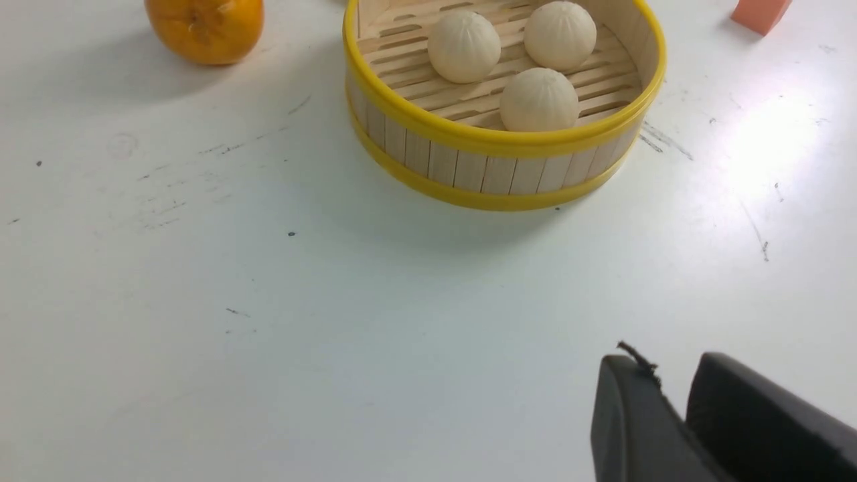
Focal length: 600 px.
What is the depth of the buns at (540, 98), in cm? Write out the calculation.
Actual size ~ 5.0 cm
Edges: (499, 101), (577, 97)
Size in the image = sqrt((577 - 499)**2 + (101 - 97)**2) = 78 px
Depth = focal length * actual size / size in the image = 600 * 5.0 / 78 = 38.5 cm
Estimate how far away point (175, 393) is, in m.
0.324
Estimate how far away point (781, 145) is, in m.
0.478
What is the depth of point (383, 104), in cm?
37.9
